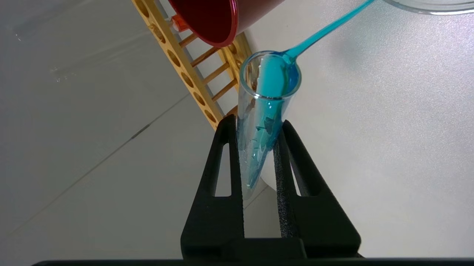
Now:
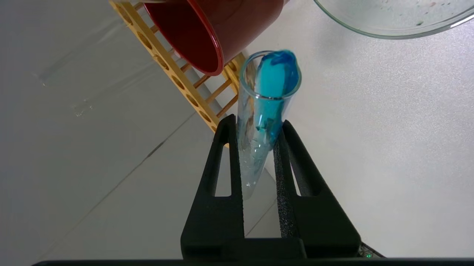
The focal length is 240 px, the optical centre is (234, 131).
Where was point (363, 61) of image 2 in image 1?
[380, 49]
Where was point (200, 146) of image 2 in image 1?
[187, 133]
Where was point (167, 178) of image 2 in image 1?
[150, 164]
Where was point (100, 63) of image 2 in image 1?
[87, 32]
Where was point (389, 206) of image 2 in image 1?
[377, 206]
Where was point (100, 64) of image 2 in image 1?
[87, 33]
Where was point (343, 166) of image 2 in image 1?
[336, 162]
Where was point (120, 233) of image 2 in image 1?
[95, 217]
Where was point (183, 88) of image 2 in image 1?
[179, 65]
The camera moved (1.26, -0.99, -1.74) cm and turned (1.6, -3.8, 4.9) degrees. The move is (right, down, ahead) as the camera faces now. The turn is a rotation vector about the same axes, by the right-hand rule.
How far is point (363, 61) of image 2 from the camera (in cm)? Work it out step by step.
In image 1: (380, 49)
Lens distortion: small
Without the rotation = (380, 49) rotated by (-1.6, 3.8, -4.9) degrees = (393, 40)
Disparity in x = 393 − 363 = 30 px
Pixels from centre = 393 − 234 = 159 px
Depth = (focal length × move right − pixels from centre × move ahead) / disparity = (240 × 1.26 − 159 × (-1.74)) / 30 = (302.4 − (-276.66)) / 30 = 579.06 / 30 = 19.3 cm
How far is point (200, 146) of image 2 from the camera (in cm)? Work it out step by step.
In image 1: (187, 133)
Lens distortion: small
Without the rotation = (187, 133) rotated by (-1.6, 3.8, -4.9) degrees = (204, 143)
Disparity in x = 204 − 200 = 4 px, too small to triangulate
Depth by eye ≈ 58.8 cm
